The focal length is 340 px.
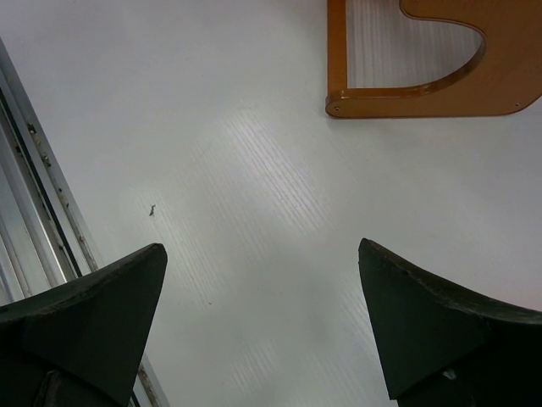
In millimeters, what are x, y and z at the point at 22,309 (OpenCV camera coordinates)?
(-59, 24, 78)

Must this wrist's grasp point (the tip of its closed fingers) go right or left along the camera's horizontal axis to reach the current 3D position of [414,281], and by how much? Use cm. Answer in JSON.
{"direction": "right", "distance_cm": 4.5}

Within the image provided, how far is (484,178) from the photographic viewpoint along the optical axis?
31.8cm

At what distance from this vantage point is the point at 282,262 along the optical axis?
1.056ft

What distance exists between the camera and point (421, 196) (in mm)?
321

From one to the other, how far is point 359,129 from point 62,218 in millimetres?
334

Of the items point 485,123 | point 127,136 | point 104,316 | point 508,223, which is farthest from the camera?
point 127,136

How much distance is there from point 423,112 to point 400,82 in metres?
0.046

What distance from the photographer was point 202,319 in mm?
318

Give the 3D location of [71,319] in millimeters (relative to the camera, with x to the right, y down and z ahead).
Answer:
(-48, 27, 80)

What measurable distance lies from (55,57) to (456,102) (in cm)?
46.7

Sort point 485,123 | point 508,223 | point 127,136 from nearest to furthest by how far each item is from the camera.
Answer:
point 508,223 → point 485,123 → point 127,136

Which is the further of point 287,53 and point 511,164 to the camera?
point 287,53

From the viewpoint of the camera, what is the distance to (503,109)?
0.318m

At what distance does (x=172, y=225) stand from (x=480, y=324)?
31.7cm

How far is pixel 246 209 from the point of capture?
33.9 centimetres

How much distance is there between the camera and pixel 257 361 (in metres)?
0.303

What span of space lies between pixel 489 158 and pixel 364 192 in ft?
0.409

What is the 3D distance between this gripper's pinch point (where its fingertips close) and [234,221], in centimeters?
19.1

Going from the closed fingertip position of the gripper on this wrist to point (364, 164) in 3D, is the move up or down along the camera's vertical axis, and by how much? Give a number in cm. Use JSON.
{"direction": "up", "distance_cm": 6.1}

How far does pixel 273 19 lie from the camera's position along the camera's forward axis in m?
0.392

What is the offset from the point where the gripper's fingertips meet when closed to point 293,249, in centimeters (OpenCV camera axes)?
(2.5, 2.3, 17.4)

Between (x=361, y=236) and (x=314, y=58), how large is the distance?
20.4 cm

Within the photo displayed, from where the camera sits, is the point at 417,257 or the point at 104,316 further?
the point at 417,257

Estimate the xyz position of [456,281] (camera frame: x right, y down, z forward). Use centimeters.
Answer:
(16.5, 6.8, 29.9)

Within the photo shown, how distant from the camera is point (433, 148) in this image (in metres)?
0.331
